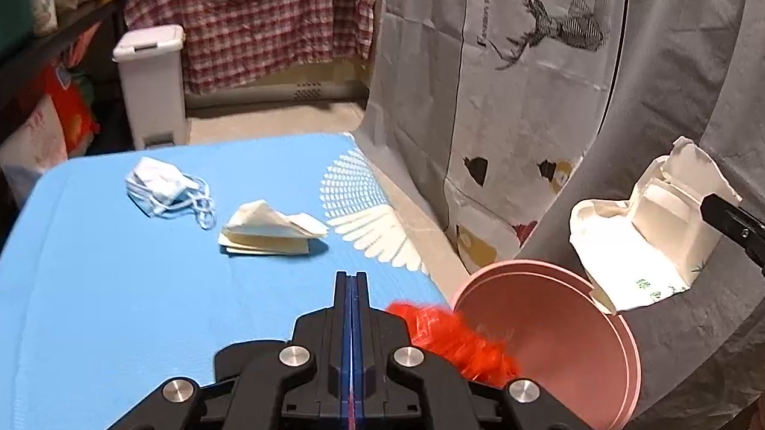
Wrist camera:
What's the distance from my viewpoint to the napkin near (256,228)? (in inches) 12.9
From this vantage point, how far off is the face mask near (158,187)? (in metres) 0.367
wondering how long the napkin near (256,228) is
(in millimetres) 98
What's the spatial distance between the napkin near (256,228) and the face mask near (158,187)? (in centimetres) 13.5
